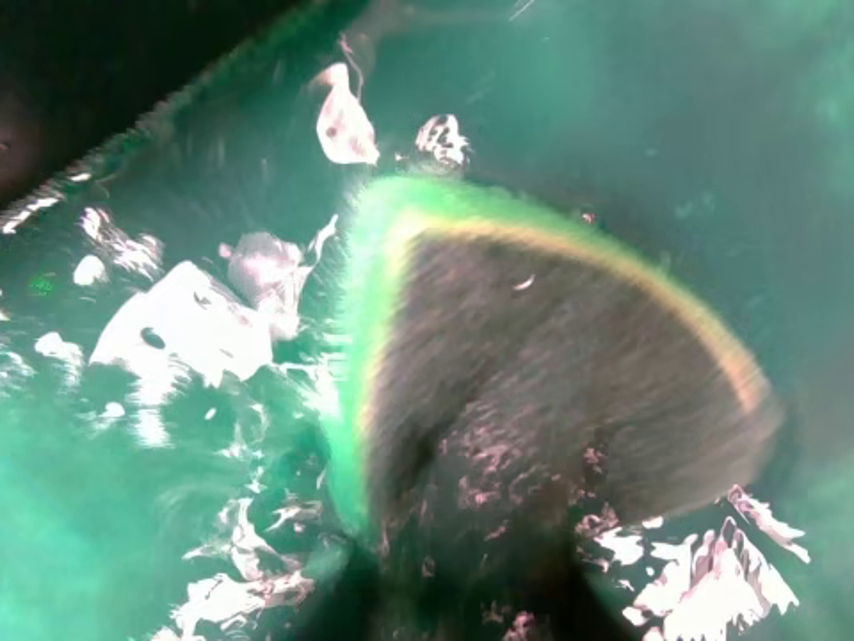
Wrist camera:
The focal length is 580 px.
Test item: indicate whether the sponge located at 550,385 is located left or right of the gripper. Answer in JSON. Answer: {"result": "right"}
